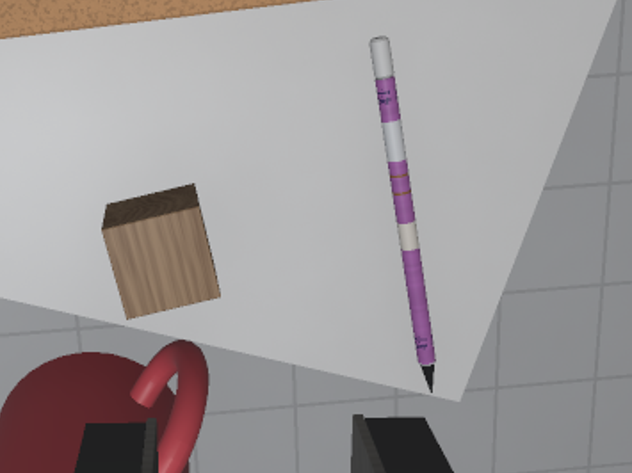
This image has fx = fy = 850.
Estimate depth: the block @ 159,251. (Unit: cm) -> Estimated at 28.7 cm.
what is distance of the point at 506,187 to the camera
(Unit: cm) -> Around 34.0 cm.
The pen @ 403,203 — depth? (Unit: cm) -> The depth is 32.7 cm.
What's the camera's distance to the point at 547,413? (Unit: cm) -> 37.7 cm, roughly.
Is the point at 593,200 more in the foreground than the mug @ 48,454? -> no
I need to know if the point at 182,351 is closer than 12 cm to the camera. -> no
